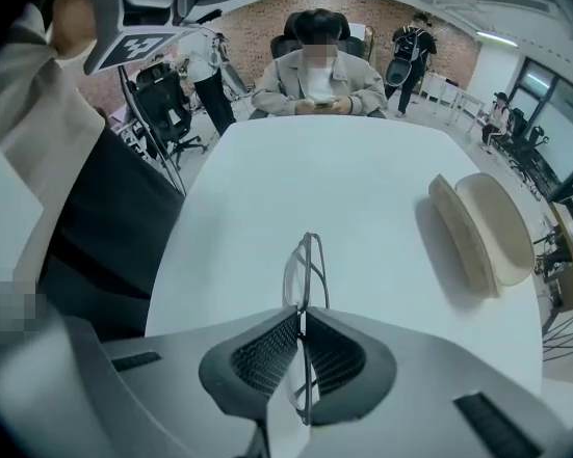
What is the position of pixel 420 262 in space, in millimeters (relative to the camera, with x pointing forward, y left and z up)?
(140, -152, -38)

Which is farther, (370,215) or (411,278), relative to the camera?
(370,215)

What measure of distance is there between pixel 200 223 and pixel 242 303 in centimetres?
12.4

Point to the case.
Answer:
(486,233)

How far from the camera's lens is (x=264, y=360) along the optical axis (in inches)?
2.72

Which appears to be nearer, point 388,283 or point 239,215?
point 388,283

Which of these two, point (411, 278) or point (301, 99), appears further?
point (301, 99)

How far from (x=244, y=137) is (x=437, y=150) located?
1.430 ft

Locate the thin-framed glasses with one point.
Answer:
(307, 261)

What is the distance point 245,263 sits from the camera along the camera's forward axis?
168 mm

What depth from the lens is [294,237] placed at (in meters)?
0.176

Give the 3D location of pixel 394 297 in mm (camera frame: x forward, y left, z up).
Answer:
(128, -107, -69)

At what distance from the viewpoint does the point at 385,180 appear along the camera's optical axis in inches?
8.17

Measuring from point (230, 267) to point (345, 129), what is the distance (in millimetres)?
348

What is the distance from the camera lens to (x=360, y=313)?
0.127 m

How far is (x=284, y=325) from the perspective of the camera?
87 millimetres

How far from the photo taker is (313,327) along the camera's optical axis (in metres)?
0.088

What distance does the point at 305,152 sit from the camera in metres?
0.260

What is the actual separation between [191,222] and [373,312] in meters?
0.247
